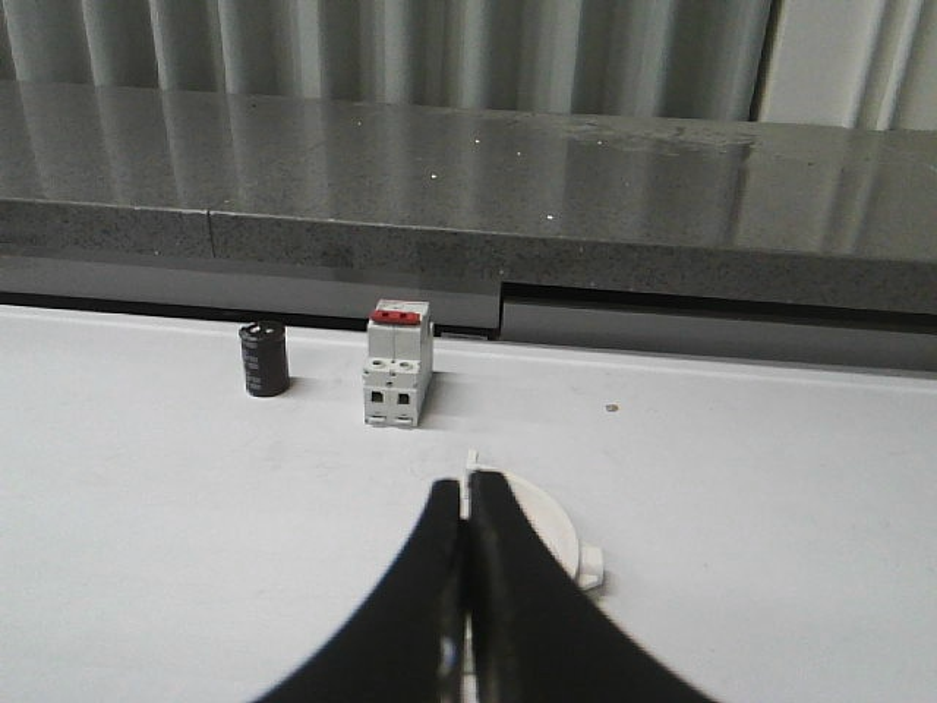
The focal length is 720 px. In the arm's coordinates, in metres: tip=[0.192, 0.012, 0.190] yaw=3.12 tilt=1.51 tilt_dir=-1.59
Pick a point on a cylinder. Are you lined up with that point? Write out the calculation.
Cylinder: at (261, 337)
Spot straight below the gripper: below the image
Offset right in the image: about -0.143 m
Offset up in the image: about 0.354 m
Image right, in the arm's axes = (cos(yaw), sin(yaw)) = (cos(3.12), sin(3.12)) = (-1.000, 0.022)
Image up, in the arm's axes = (-sin(yaw), cos(yaw)) = (-0.022, -1.000)
Move = offset right * image right + offset up * image up = -0.143 * (-1.000, 0.022) + 0.354 * (-0.022, -1.000) = (0.135, -0.357) m
New position = tip + move = (0.192, 0.012) + (0.135, -0.357) = (0.327, -0.345) m
Distance to move = sqrt(0.135^2 + (-0.357)^2) = 0.382 m
Lined up (within 0.02 m)? 0.382 >= 0.02, so no
